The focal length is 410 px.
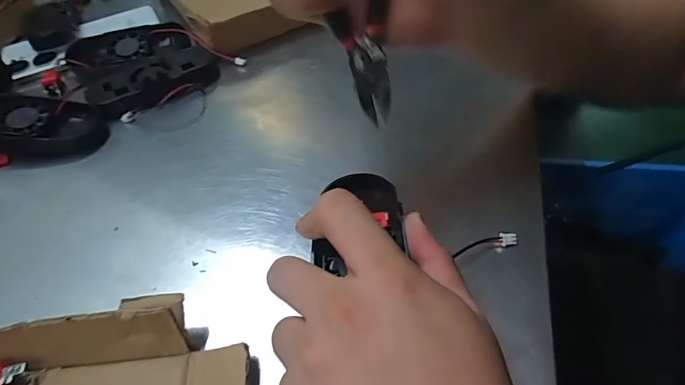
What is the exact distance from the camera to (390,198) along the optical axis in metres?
0.238

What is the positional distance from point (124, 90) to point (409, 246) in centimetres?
29.5

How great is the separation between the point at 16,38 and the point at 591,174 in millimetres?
1097

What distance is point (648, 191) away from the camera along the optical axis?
0.947 meters

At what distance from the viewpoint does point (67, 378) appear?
206 millimetres

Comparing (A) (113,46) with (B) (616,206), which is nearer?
(A) (113,46)

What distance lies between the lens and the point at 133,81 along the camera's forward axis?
35.9cm

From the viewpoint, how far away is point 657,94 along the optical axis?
32.0 centimetres

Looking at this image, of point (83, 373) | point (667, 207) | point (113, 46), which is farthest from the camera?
point (667, 207)

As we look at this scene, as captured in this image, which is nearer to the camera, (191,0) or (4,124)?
(4,124)

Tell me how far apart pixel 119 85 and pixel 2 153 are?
0.106 m

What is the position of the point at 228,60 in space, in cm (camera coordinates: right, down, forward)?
(-10.9, -12.6, 38.8)

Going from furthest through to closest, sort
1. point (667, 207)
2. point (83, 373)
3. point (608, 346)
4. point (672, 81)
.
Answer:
1. point (667, 207)
2. point (608, 346)
3. point (672, 81)
4. point (83, 373)

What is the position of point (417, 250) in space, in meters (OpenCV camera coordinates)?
(0.036, 0.028, 0.202)

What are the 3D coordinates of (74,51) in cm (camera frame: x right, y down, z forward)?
(-26.8, -14.1, 40.0)

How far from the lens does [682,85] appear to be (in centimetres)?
31.6

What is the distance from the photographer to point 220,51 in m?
0.395

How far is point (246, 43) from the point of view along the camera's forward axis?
1.305 ft

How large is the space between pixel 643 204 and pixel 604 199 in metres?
0.072

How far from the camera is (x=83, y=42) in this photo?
1.316ft

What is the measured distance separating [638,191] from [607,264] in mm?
520

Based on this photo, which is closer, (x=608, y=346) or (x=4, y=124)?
(x=4, y=124)

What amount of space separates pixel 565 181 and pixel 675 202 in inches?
8.43
